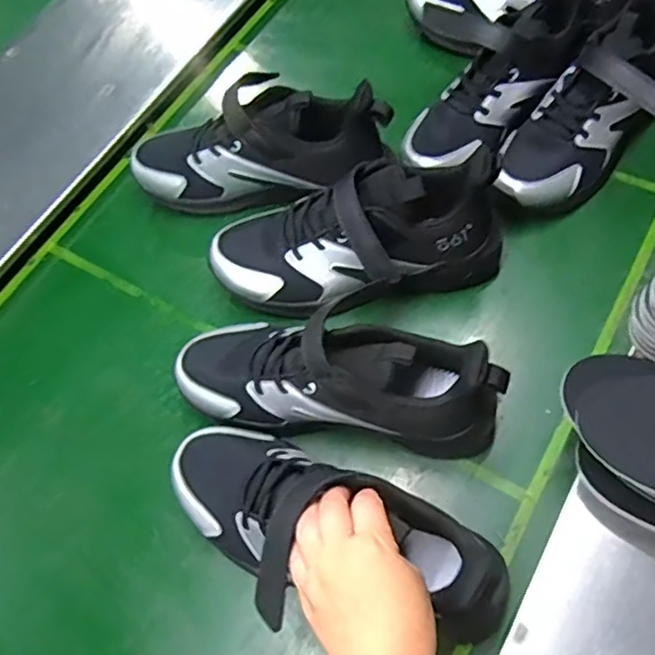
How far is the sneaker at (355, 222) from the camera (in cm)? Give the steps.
Edge pixels: (209, 264), (494, 210)
Actual size across the line of sight ≈ 24.8 cm
Size in the image = √((494 − 209)² + (264 − 210)²) = 290 px
Focal length ≈ 610 px
Distance from the camera = focal length × actual size / size in the image = 610 × 24.8 / 290 = 52.2 cm
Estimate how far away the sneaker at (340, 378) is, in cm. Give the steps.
Edge pixels: (178, 352), (498, 401)
Actual size across the line of sight ≈ 25.7 cm
Size in the image = √((498 − 178)² + (401 − 352)²) = 324 px
Distance from the camera = focal length × actual size / size in the image = 610 × 25.7 / 324 = 48.4 cm
